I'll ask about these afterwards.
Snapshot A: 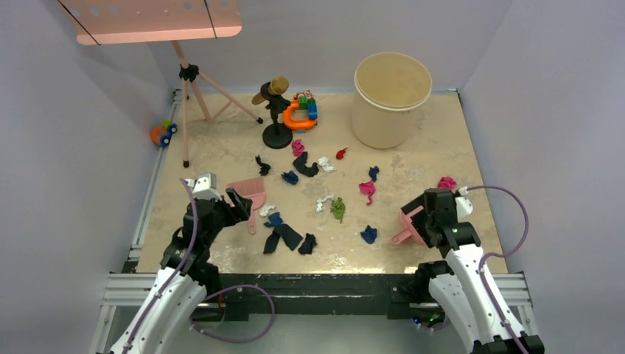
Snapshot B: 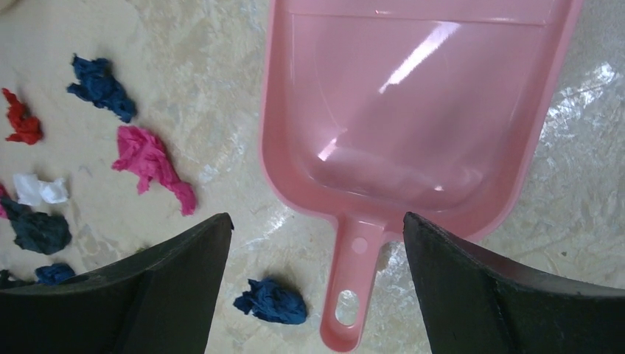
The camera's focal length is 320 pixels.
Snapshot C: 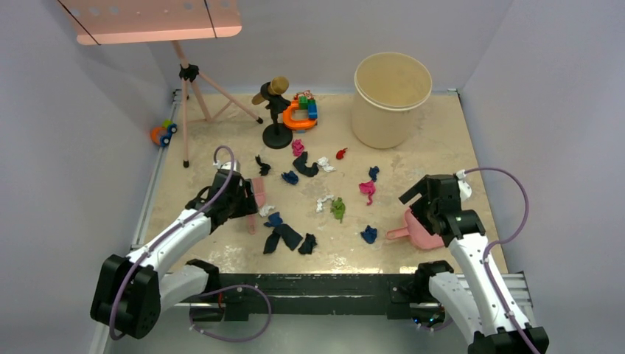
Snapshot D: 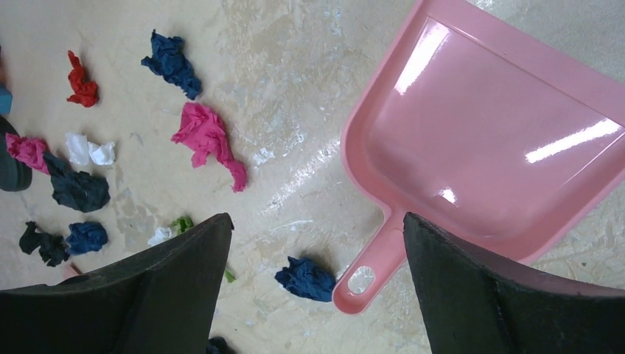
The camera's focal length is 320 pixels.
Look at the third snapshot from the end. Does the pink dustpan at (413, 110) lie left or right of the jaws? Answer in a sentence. With respect to the fingers, the pink dustpan at (413, 110) is located on the right.
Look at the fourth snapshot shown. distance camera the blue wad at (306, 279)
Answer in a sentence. From the lens, the blue wad at (306, 279) is about 258 mm away.
